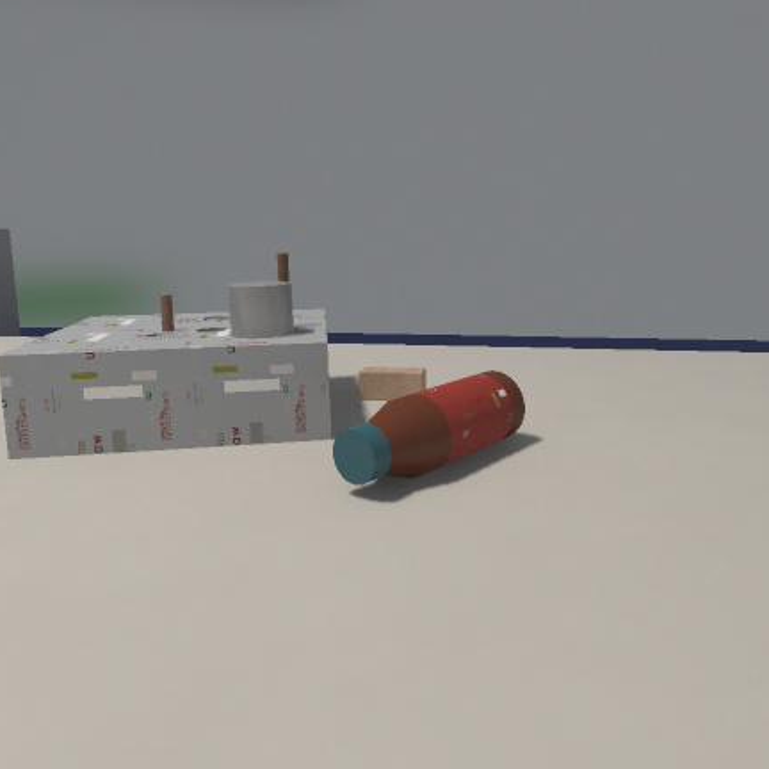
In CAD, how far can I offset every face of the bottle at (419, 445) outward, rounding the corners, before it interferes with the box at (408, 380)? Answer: 99 mm
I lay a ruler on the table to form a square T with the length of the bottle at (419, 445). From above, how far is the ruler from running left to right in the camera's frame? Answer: 41 deg
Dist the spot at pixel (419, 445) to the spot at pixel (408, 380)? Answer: 204 mm
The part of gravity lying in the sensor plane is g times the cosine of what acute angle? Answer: 12 deg
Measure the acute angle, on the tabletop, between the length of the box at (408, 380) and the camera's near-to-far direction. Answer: 76 deg
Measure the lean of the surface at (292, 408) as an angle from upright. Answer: 0 deg
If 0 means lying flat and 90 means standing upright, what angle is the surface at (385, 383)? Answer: 90 deg
